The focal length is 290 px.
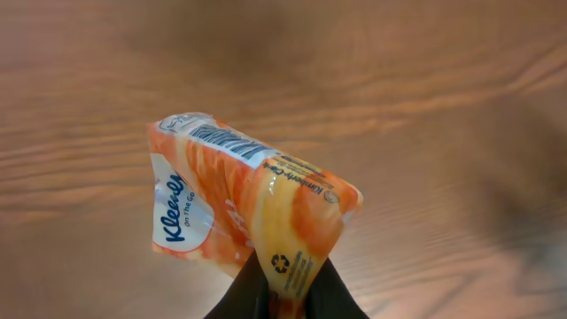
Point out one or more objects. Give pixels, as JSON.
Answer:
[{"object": "orange Kleenex tissue pack", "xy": [248, 199]}]

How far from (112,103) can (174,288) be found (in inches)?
7.47

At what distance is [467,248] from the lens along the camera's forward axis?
31.2cm

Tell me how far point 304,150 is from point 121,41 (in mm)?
209

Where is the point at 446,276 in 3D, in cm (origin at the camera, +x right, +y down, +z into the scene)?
(17.4, 12.6, 30.9)

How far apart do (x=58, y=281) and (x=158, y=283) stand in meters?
0.09

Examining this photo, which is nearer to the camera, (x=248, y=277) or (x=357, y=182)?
(x=248, y=277)

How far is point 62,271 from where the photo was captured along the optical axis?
26.9 cm

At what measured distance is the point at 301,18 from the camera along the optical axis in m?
0.30

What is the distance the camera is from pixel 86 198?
0.27 meters

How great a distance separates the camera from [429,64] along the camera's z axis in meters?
0.31

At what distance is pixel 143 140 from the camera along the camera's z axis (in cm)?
27.8

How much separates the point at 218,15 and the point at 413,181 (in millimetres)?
265

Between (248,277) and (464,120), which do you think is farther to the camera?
(464,120)

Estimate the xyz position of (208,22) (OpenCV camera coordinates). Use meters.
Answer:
(-0.077, -0.138, 0.287)

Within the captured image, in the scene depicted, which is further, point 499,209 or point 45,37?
point 499,209

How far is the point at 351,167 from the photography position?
0.30m

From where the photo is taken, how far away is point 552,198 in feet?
1.06
